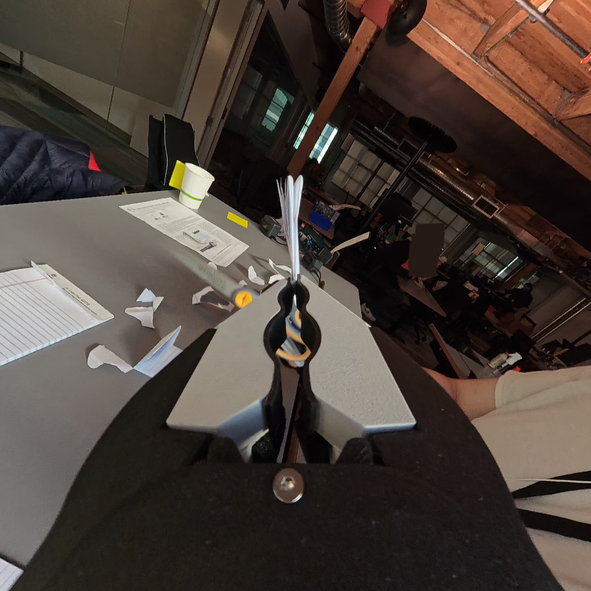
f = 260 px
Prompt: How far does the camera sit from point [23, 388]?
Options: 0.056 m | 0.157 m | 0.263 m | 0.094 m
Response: 0.263 m

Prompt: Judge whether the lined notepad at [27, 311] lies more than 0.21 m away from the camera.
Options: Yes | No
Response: Yes

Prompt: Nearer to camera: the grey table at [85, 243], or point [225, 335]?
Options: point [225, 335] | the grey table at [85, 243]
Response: point [225, 335]

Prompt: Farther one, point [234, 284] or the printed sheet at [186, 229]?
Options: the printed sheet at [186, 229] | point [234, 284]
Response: the printed sheet at [186, 229]

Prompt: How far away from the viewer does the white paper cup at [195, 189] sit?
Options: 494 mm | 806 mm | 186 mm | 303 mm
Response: 806 mm

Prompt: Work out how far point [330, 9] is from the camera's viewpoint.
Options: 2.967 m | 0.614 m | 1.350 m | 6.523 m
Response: 2.967 m

